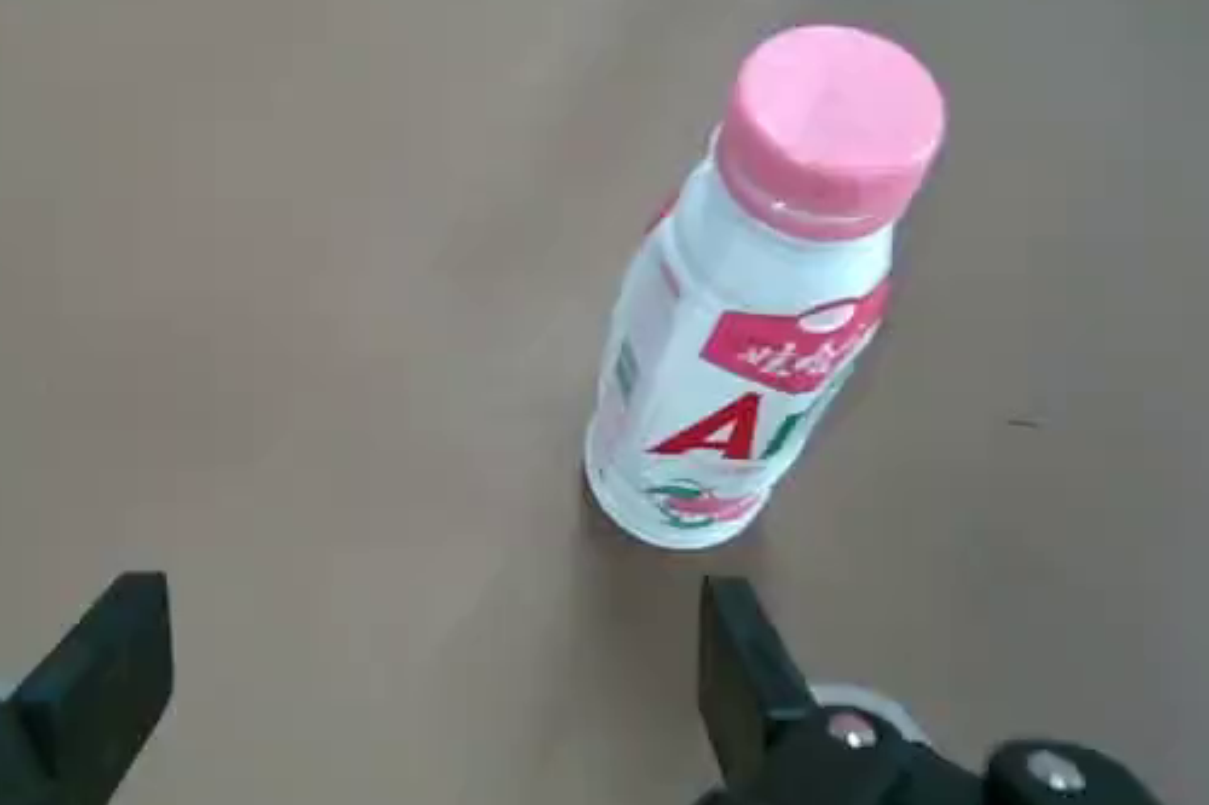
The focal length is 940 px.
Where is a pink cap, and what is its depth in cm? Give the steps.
Position in the image: (833, 124)
Edges: (797, 236), (865, 32)
Size in the image = sqrt((865 - 797)^2 + (236 - 32)^2) = 215 px
True size: about 4.2 cm
Distance = focal length * true size / size in the image = 940 * 4.2 / 215 = 18.4 cm
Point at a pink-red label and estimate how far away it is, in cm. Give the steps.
Position in the image: (789, 354)
Edges: (711, 363), (870, 332)
Size in the image = sqrt((870 - 711)^2 + (363 - 332)^2) = 162 px
True size: about 3.7 cm
Distance = focal length * true size / size in the image = 940 * 3.7 / 162 = 21.5 cm
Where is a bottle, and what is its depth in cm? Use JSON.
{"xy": [758, 276], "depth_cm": 19.8}
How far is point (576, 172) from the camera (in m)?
0.42
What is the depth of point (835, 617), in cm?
32.0
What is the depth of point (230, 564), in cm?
33.2
